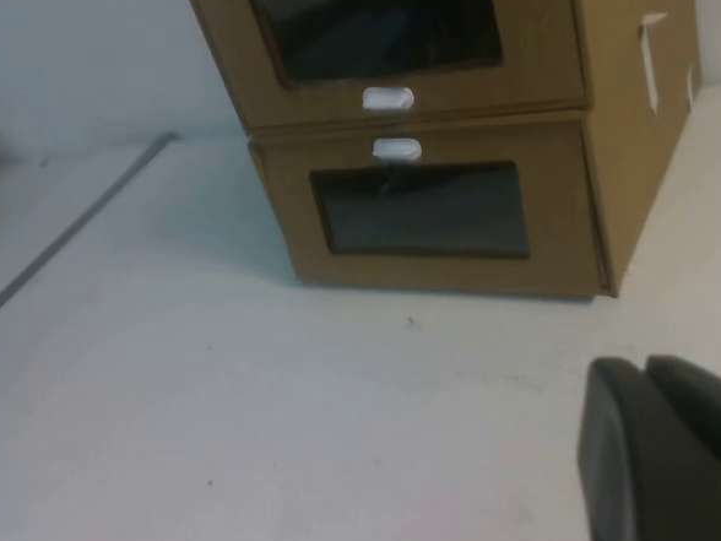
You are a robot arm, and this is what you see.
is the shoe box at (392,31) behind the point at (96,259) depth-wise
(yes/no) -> no
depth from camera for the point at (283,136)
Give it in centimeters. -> about 55.1 centimeters
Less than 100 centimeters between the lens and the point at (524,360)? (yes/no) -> yes
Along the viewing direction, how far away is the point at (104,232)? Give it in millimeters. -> about 886 millimeters
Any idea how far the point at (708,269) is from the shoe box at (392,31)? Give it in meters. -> about 0.263 meters
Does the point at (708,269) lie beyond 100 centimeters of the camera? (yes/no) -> no
